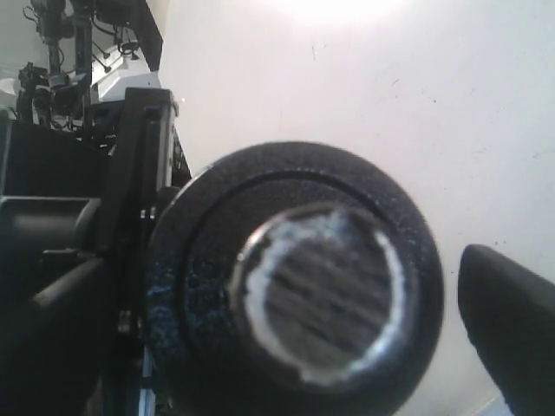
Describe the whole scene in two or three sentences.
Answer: A round black object with a raised centre and a worn, whitish rim is seen close up over a white surface. Dark, blurry shapes that may be gripper fingers sit at the left and right edges. Black machinery and cables are visible at the upper left.
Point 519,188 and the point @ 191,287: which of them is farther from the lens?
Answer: Point 519,188.
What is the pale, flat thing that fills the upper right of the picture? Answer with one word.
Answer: Table
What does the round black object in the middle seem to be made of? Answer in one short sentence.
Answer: It seems to be made of hard black plastic or painted metal.
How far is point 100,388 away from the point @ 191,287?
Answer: 3.1 centimeters.
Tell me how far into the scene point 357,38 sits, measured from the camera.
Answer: 30.2 centimeters.
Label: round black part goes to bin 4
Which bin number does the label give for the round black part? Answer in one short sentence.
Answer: The label says it goes to bin 4.
